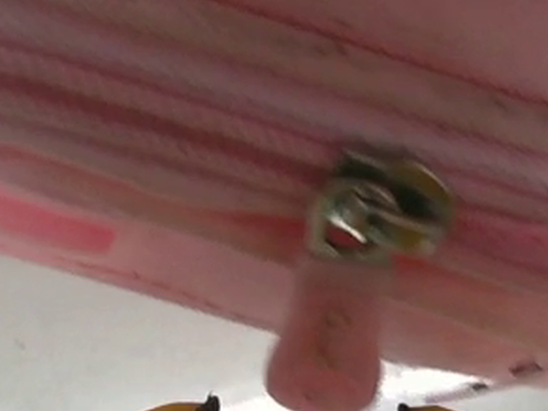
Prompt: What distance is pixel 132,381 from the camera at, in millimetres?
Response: 161 millimetres.

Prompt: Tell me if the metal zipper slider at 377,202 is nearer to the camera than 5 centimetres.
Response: No.

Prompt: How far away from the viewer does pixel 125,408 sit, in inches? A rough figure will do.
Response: 6 inches.

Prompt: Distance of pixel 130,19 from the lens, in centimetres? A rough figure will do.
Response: 10 centimetres.

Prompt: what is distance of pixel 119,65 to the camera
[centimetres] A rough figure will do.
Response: 11 centimetres.

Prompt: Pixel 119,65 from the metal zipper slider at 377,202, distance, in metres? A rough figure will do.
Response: 0.04 metres.

